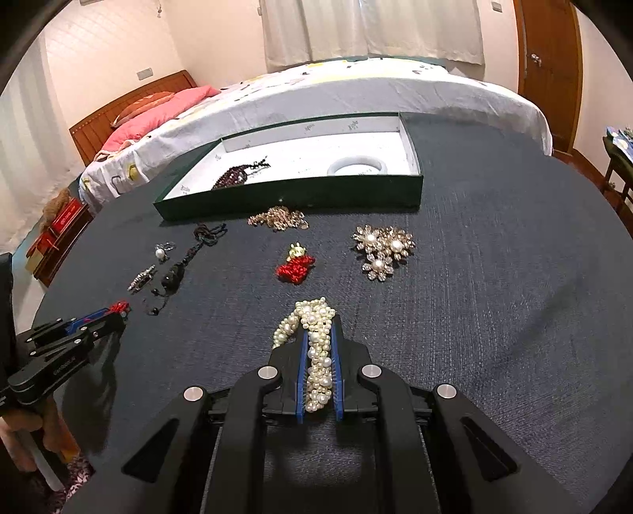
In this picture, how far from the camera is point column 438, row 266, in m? Roughly 0.164 m.
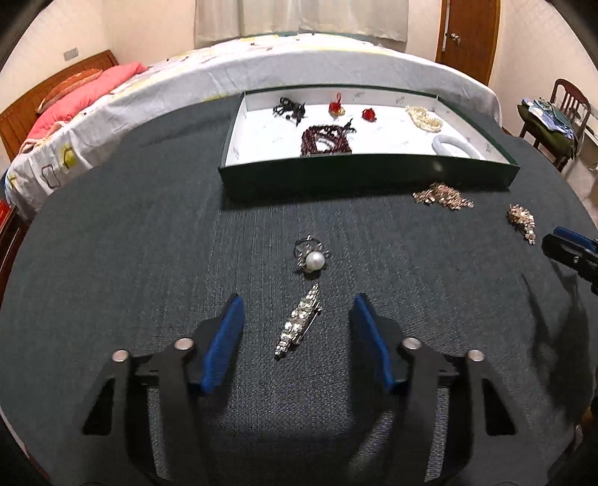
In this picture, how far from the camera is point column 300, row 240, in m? Roughly 0.156 m.
